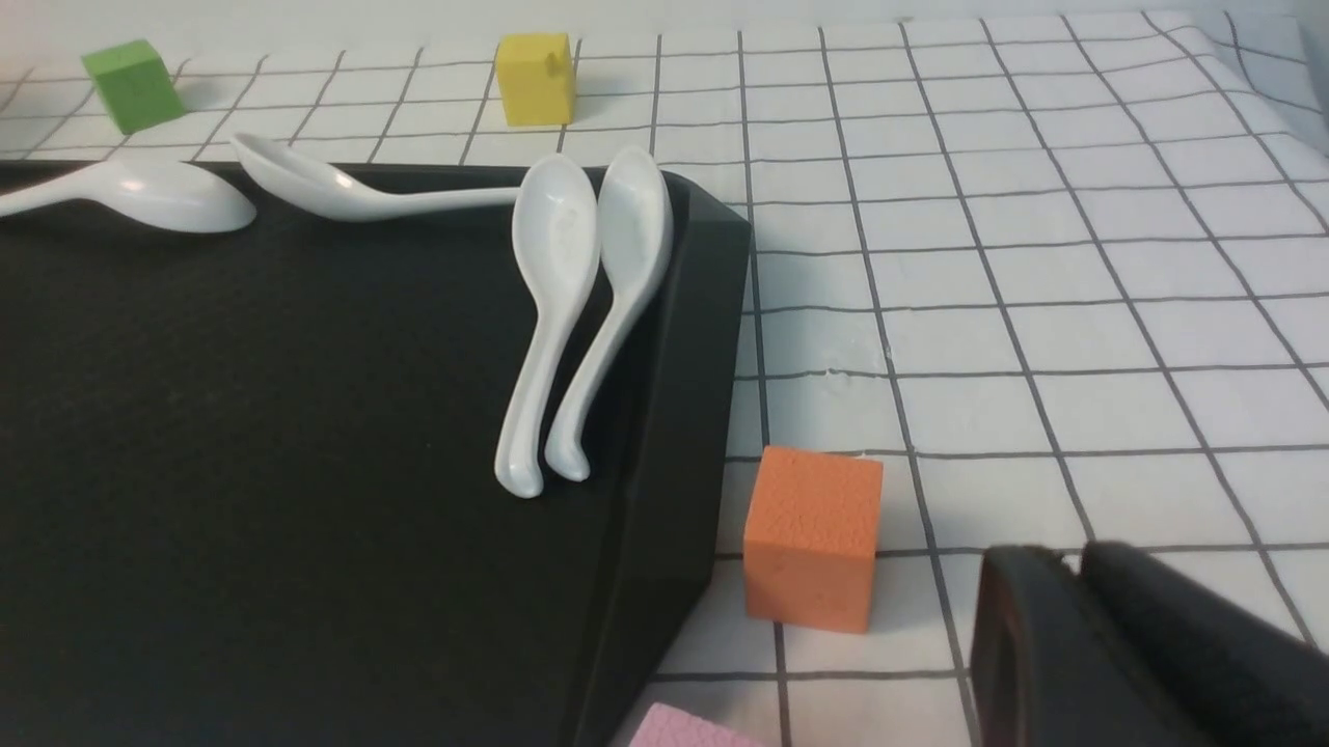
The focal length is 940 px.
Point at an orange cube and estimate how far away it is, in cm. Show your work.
Position in the image: (814, 512)
Opposite edges: (801, 625), (820, 453)
Apparent size = sqrt((820 - 801)^2 + (625 - 453)^2) = 173 px
Physical size: about 4.8 cm
Distance from the camera = focal length * physical size / apparent size = 940 * 4.8 / 173 = 26.1 cm
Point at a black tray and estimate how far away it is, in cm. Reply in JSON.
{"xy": [288, 584], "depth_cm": 28.8}
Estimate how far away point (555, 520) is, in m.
0.301
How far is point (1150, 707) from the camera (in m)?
0.087
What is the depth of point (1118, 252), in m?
0.396
